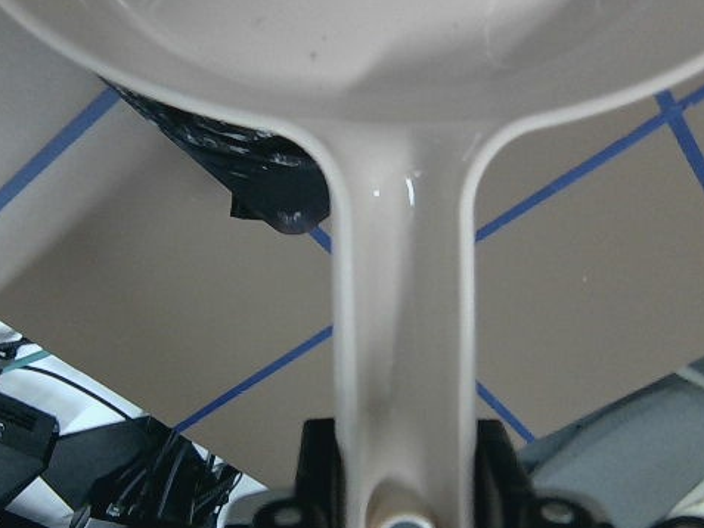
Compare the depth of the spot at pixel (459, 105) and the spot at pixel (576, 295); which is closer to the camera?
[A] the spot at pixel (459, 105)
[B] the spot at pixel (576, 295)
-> [A] the spot at pixel (459, 105)
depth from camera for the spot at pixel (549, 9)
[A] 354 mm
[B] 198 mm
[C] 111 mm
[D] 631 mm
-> [B] 198 mm
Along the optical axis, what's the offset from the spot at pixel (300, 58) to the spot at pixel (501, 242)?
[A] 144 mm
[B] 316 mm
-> [B] 316 mm
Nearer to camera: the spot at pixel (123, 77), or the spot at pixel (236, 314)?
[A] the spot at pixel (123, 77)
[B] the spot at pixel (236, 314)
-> [A] the spot at pixel (123, 77)
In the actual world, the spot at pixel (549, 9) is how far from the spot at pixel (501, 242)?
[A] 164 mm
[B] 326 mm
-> [B] 326 mm
